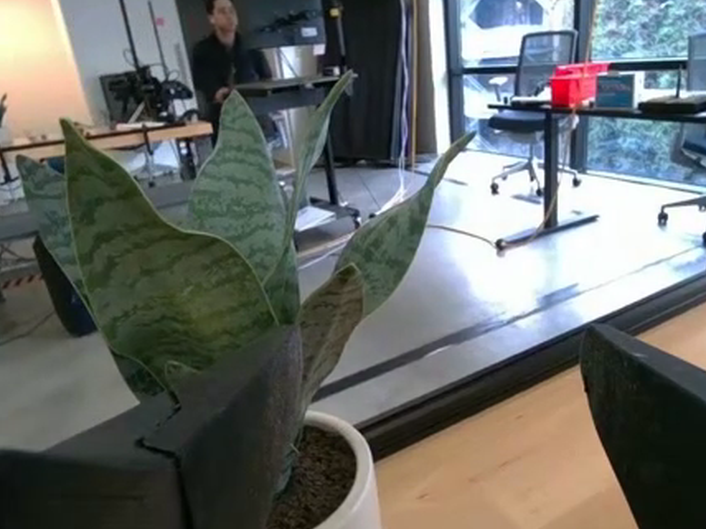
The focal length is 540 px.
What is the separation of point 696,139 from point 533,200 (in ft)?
3.667

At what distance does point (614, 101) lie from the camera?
2343mm

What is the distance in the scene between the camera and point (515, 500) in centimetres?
29.6

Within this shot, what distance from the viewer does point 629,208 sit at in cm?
344.6

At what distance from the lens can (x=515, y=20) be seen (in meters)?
4.302

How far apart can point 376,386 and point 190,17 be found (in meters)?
3.536

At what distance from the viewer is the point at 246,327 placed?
184mm

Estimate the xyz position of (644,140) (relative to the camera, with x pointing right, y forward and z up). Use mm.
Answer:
(2111, 3689, 897)

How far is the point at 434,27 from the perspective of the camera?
478.5cm

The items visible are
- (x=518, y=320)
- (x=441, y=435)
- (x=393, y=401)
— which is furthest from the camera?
(x=518, y=320)

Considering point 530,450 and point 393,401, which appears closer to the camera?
point 530,450

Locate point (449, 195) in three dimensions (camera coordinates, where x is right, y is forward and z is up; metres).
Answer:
(0.776, 4.217, 0.553)

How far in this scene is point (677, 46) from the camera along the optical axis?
3.369 metres

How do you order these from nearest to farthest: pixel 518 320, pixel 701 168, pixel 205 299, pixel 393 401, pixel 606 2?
pixel 205 299
pixel 393 401
pixel 518 320
pixel 701 168
pixel 606 2

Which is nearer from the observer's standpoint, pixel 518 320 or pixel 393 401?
pixel 393 401

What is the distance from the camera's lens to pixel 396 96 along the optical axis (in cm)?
451.3

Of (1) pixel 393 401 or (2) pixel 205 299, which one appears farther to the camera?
(1) pixel 393 401

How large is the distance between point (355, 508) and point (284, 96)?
335.6cm

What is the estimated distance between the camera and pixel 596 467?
0.308m

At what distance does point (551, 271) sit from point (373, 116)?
2.510m

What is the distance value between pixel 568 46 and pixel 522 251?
1.629m

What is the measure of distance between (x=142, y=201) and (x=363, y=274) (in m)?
0.110

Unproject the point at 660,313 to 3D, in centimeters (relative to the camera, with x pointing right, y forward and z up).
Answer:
(27.8, 46.0, -4.5)
